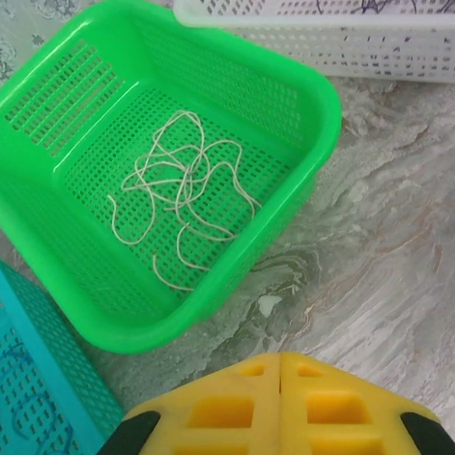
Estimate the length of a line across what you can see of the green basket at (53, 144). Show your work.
Actual span ~ 25.8 cm
Edge pixels: (38, 274), (253, 45)
Span in the image = sqrt((253 - 38)**2 + (274 - 45)**2) = 314 px
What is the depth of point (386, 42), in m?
0.322
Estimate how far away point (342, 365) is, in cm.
30.0
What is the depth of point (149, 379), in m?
0.341
